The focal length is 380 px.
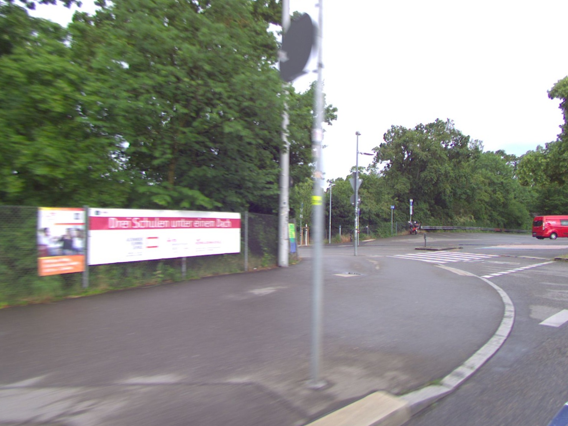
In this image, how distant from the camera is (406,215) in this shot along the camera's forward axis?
1668 inches

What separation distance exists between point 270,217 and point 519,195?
66.5 metres

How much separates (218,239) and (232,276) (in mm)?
1064

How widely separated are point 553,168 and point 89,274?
25134 millimetres

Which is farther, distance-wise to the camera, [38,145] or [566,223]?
[566,223]

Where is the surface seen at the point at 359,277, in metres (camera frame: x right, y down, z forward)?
(1.87, 1.56, 9.59)

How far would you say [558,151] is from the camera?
73.9ft

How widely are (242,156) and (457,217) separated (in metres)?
44.5

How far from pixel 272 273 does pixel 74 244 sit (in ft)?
15.7

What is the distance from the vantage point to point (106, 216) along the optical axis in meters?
7.08

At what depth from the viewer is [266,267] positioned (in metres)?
11.0

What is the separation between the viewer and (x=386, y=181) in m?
44.9

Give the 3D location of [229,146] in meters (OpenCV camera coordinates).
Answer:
(-1.34, -1.55, 9.26)

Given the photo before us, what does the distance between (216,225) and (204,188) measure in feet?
4.32

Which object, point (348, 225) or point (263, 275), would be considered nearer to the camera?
point (263, 275)

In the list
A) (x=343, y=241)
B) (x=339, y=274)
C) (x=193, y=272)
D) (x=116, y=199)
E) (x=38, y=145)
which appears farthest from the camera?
(x=343, y=241)

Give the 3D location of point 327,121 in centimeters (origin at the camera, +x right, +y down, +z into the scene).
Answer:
(36, -73, 318)

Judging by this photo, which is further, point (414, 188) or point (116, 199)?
point (414, 188)

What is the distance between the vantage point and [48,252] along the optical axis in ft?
20.7

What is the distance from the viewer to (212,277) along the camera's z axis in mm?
8618

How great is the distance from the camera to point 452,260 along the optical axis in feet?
51.7

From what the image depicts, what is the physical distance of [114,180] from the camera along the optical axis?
344 inches

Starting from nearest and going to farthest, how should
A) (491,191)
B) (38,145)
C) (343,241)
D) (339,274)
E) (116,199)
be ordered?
(38,145) → (116,199) → (339,274) → (343,241) → (491,191)
